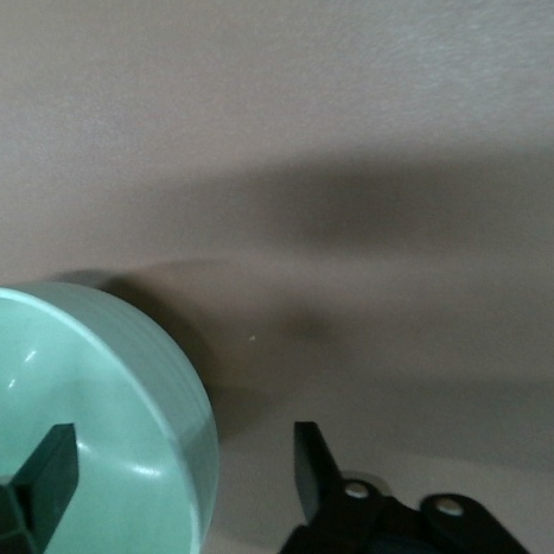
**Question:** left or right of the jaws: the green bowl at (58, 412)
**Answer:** Left.

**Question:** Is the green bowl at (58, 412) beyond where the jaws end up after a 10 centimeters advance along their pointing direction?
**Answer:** Nope.

